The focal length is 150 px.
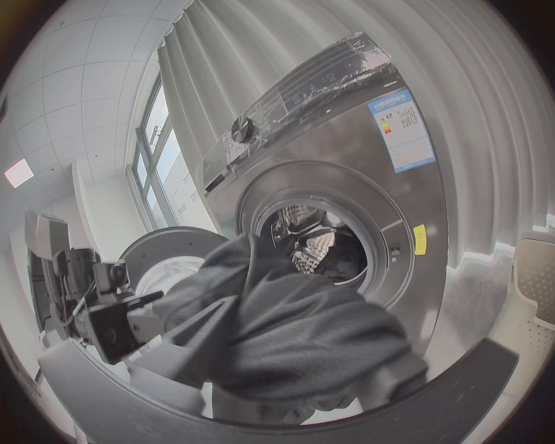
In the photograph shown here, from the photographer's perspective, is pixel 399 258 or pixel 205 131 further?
pixel 205 131

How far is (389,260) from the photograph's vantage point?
0.786ft

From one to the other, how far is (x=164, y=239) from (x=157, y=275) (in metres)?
0.10

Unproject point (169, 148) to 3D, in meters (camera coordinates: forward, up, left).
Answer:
(1.626, 0.993, 1.462)

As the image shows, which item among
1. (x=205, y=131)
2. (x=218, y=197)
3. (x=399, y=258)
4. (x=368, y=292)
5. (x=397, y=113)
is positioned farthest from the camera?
(x=205, y=131)

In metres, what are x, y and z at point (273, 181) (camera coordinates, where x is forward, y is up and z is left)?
(0.311, 0.086, 0.009)

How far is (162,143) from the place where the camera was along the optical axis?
63.57 inches

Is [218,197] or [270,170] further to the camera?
[218,197]

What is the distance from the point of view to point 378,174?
19.7 cm

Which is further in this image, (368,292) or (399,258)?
(368,292)

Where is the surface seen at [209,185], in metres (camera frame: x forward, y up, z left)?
(0.427, 0.111, 0.207)

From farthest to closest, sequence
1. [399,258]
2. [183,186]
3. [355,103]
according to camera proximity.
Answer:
[183,186]
[399,258]
[355,103]

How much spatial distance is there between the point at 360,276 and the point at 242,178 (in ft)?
1.30

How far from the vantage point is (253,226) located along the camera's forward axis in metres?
0.41

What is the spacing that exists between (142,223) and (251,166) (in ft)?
12.87

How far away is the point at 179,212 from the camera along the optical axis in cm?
208.2

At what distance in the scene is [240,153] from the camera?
313 mm

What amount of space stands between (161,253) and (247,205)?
0.847 feet

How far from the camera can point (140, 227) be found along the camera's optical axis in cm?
269.4

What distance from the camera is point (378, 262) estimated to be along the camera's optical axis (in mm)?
254

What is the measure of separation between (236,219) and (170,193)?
2.30 m

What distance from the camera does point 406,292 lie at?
0.759ft

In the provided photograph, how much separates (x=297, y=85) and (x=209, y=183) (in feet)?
1.14
